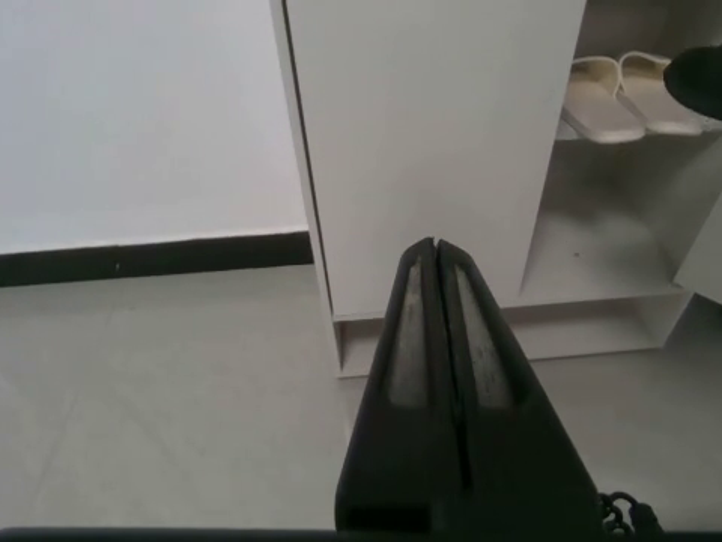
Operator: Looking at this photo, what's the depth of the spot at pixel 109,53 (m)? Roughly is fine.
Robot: 0.71
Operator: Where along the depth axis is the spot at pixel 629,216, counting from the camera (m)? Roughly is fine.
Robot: 0.79
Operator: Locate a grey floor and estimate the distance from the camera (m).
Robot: 140,393, 0.79 m
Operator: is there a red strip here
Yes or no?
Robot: no
